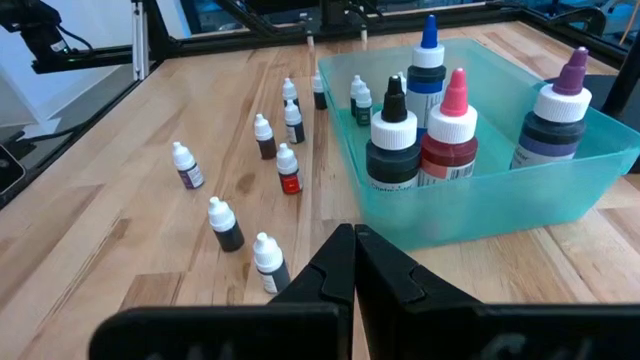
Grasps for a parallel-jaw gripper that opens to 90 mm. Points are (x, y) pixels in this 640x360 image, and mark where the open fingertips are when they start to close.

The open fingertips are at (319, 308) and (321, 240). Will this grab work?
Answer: No

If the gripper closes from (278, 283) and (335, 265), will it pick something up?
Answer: No

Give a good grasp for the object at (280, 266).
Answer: [[246, 285], [302, 263]]

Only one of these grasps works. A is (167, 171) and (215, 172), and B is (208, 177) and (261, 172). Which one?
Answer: A

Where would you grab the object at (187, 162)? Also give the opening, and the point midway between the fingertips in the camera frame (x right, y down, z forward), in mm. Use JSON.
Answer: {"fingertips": [[172, 174], [207, 173]], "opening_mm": 36, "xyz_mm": [-130, -7, 315]}

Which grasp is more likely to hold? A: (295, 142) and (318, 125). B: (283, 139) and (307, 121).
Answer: B

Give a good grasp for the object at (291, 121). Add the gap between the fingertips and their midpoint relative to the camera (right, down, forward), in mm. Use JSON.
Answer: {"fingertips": [[282, 126], [307, 133]], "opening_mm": 35, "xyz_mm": [-32, -58, 363]}

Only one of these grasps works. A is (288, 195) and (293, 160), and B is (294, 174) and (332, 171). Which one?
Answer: A

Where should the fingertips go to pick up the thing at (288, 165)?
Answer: [[269, 181], [311, 172]]

